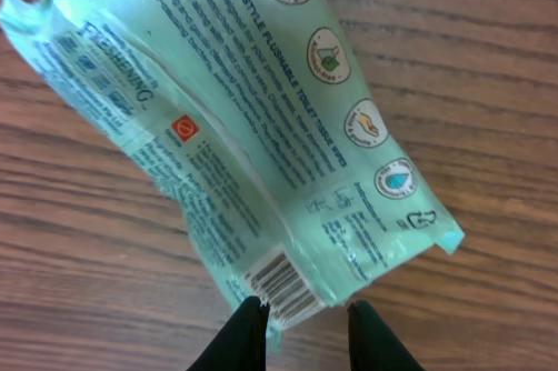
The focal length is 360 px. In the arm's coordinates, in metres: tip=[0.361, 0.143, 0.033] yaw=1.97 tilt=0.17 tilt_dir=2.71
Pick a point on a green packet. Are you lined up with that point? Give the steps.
Green packet: pixel (207, 71)
Where the gripper would land: (307, 265)
Offset right in the image ≈ -0.027 m
Offset up in the image ≈ 0.061 m
Image right, in the arm's axes = (cos(yaw), sin(yaw)) = (cos(1.97), sin(1.97)) = (-0.389, 0.921)
Image up, in the arm's axes = (-sin(yaw), cos(yaw)) = (-0.921, -0.389)
Move = offset right × image right + offset up × image up = -0.027 × (-0.389, 0.921) + 0.061 × (-0.921, -0.389) = (-0.046, -0.049) m
Goal = tip + move = (0.361, 0.143) + (-0.046, -0.049) = (0.315, 0.094) m
Distance to move = √((-0.046)² + (-0.049)²) = 0.067 m
Lined up (within 0.02 m)? 0.067 ≥ 0.02, so no
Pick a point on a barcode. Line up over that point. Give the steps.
Barcode: pixel (277, 281)
Where the gripper would land: (307, 265)
Offset right in the image ≈ -0.010 m
Offset up in the image ≈ -0.006 m
Image right, in the arm's axes = (cos(yaw), sin(yaw)) = (cos(1.97), sin(1.97)) = (-0.389, 0.921)
Image up, in the arm's axes = (-sin(yaw), cos(yaw)) = (-0.921, -0.389)
Move = offset right × image right + offset up × image up = -0.010 × (-0.389, 0.921) + (-0.006) × (-0.921, -0.389) = (0.009, -0.007) m
Goal = tip + move = (0.361, 0.143) + (0.009, -0.007) = (0.370, 0.136) m
Distance to move = √(0.009² + (-0.007)²) = 0.011 m
Lined up already (within 0.02 m)? 0.011 < 0.02, so yes
